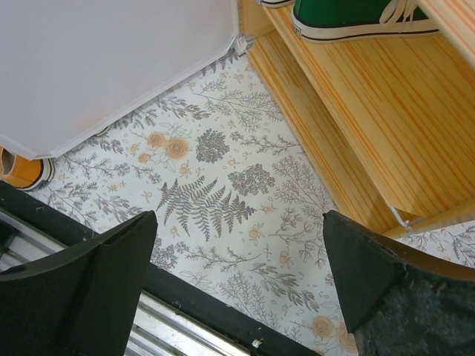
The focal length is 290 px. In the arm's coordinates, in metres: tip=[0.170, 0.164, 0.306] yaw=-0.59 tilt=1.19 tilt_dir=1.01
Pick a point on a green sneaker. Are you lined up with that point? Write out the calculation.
Green sneaker: pixel (325, 21)
Where the gripper would land if it went straight down: (253, 255)
Error right in the image: about 0.089 m
Error up in the image: about 0.248 m
Image right, in the arm's axes = (cos(yaw), sin(yaw)) = (cos(-0.59), sin(-0.59)) = (0.831, -0.556)
Image up, in the arm's axes = (-sin(yaw), cos(yaw)) = (0.556, 0.831)
Move = error right * image right + error up * image up = 0.089 * (0.831, -0.556) + 0.248 * (0.556, 0.831) = (0.212, 0.157) m
Target = tip + move = (0.170, 0.164) + (0.212, 0.157) = (0.382, 0.321) m
Distance to move = sqrt(0.212^2 + 0.157^2) = 0.264 m
Lined up (within 0.02 m)? 0.264 >= 0.02, so no
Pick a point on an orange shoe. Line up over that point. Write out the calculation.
Orange shoe: pixel (25, 174)
Where the gripper would land if it went straight down: (253, 255)
Error right in the image: about -0.345 m
Error up in the image: about 0.116 m
Image right, in the arm's axes = (cos(yaw), sin(yaw)) = (cos(-0.59), sin(-0.59)) = (0.831, -0.556)
Image up, in the arm's axes = (-sin(yaw), cos(yaw)) = (0.556, 0.831)
Move = error right * image right + error up * image up = -0.345 * (0.831, -0.556) + 0.116 * (0.556, 0.831) = (-0.222, 0.288) m
Target = tip + move = (0.170, 0.164) + (-0.222, 0.288) = (-0.052, 0.452) m
Distance to move = sqrt((-0.222)^2 + 0.288^2) = 0.364 m
Lined up before the move (within 0.02 m)? 0.364 >= 0.02, so no
